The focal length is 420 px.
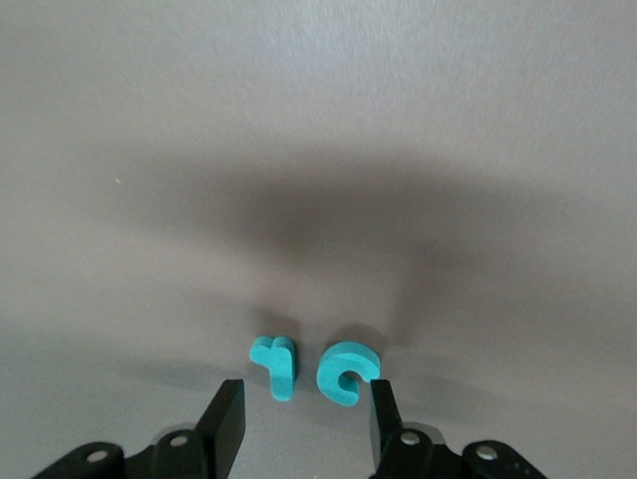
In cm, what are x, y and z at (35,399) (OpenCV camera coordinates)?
(-12.3, 6.9, 18.5)

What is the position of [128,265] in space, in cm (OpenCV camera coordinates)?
(-7.2, 1.0, 16.1)

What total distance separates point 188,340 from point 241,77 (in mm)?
103

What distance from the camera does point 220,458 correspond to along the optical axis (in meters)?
0.132

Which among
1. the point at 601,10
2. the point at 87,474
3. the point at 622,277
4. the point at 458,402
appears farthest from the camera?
the point at 458,402

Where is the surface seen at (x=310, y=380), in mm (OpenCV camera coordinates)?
(-3, 58, 173)

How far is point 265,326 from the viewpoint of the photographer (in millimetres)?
166

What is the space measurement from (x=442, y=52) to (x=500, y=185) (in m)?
0.048

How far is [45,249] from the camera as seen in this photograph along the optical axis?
0.529 feet

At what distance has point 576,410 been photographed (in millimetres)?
170

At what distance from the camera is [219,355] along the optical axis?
0.172 metres

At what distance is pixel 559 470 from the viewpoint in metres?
0.181

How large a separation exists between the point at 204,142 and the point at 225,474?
0.360 ft

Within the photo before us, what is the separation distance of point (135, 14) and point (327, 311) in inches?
4.69

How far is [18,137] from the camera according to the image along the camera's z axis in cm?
14.8

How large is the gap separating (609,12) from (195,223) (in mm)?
150

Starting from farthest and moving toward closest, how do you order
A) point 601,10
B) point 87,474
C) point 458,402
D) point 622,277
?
1. point 458,402
2. point 622,277
3. point 601,10
4. point 87,474

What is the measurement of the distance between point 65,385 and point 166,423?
0.045m

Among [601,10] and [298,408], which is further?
[298,408]

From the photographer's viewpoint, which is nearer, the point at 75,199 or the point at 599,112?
the point at 599,112

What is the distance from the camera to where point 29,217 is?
15.8 cm

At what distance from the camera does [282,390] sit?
169 mm

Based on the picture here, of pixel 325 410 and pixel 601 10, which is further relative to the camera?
pixel 325 410
